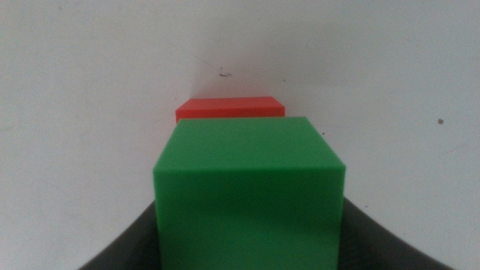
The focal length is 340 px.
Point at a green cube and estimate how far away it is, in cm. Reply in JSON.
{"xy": [249, 172], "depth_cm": 9.8}
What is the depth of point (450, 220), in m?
0.217
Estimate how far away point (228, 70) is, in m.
0.194
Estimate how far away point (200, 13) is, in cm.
18.6
